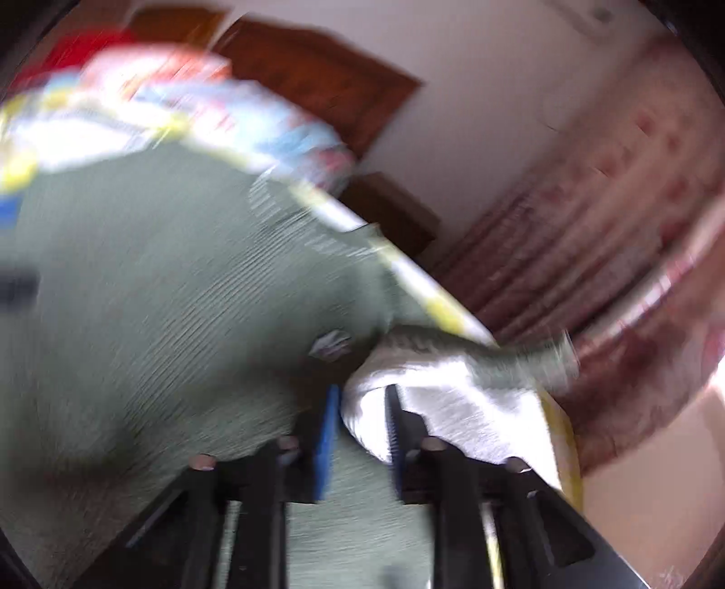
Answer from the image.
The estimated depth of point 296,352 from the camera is 14.6 centimetres.
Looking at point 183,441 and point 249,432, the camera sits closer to point 183,441.
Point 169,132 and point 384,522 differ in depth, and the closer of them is point 384,522.
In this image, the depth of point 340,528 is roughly 9.4 centimetres.
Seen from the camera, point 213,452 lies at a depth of 9.0 centimetres.
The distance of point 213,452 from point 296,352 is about 7.0 centimetres.
